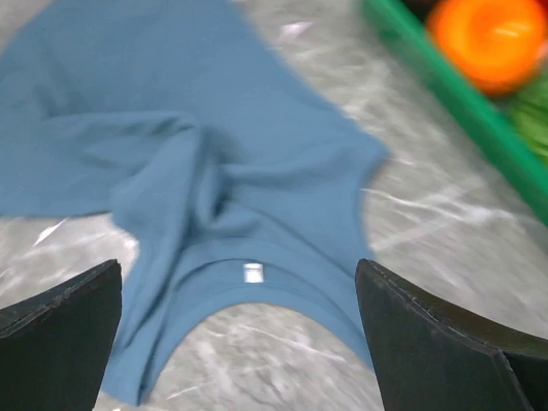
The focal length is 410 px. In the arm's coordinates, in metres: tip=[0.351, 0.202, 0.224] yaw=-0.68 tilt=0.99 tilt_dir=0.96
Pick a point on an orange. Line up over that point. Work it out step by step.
Orange: pixel (492, 30)
Going straight down, the gripper lands at: (274, 267)
Gap right in the picture ≈ 0.166 m
Gap up in the picture ≈ 0.176 m
Picture right, in the arm's axes = (cos(yaw), sin(yaw)) = (cos(-0.68), sin(-0.68)) = (0.778, -0.629)
Picture up, in the arm's axes = (-sin(yaw), cos(yaw)) = (0.629, 0.778)
Move = gap right × picture right + gap up × picture up = 0.166 × (0.778, -0.629) + 0.176 × (0.629, 0.778) = (0.240, 0.033) m
Target = tip + move = (0.351, 0.202) + (0.240, 0.033) = (0.591, 0.235) m
Length of the move = √(0.240² + 0.033²) = 0.242 m
Already lined up (within 0.02 m)? 0.242 ≥ 0.02, so no
